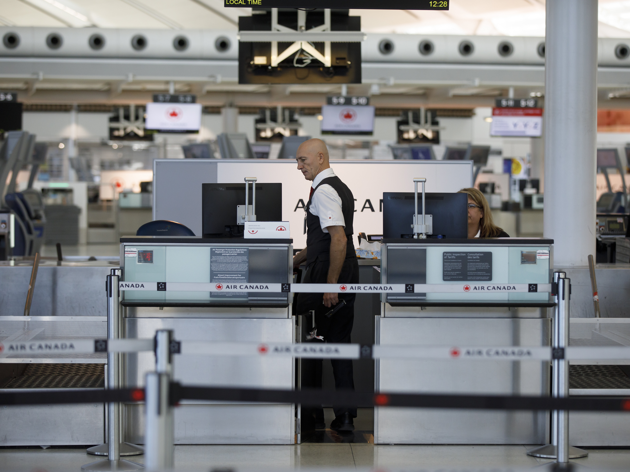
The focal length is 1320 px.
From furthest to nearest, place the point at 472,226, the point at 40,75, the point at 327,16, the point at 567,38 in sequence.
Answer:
the point at 40,75 > the point at 327,16 > the point at 567,38 > the point at 472,226

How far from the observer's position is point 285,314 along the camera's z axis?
6.68 metres

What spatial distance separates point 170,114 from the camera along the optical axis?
78.1 ft

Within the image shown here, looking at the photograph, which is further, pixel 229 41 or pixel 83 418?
pixel 229 41

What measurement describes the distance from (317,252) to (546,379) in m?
1.42

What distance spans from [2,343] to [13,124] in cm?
1737

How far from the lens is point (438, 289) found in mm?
6248

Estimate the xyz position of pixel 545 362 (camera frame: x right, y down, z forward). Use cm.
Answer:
(117, 64, 668)

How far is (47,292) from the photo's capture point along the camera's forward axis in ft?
30.0

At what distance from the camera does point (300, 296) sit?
7.06m

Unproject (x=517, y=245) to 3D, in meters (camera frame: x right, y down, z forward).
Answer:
(1.03, 0.05, 6.68)

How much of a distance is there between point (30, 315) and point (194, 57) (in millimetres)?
14991

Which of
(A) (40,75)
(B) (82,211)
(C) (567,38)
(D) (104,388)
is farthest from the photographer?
(B) (82,211)

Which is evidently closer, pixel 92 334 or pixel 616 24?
pixel 92 334

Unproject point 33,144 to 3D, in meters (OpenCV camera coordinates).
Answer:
(-4.14, -1.35, 19.40)

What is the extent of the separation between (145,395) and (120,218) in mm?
23670

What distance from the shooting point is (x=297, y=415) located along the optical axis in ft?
21.7

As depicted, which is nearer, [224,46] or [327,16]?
[327,16]

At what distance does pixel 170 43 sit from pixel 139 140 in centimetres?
590

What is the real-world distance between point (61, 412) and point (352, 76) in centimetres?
817

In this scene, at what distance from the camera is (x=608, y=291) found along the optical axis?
9.03 m

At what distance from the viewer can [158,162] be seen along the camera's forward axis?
1281 centimetres

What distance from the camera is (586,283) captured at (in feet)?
29.8
